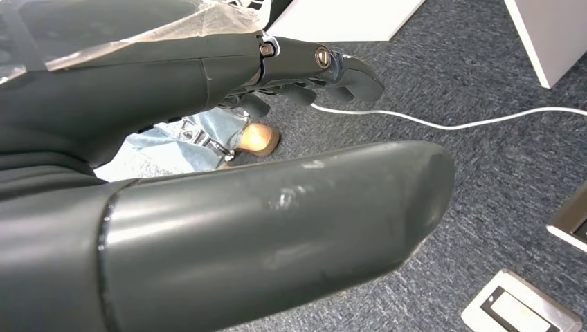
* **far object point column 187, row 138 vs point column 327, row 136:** Point column 187, row 138
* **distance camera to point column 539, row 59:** 0.50 m
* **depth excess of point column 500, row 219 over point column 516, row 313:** 0.07 m
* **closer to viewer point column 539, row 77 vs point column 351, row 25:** Point column 539, row 77
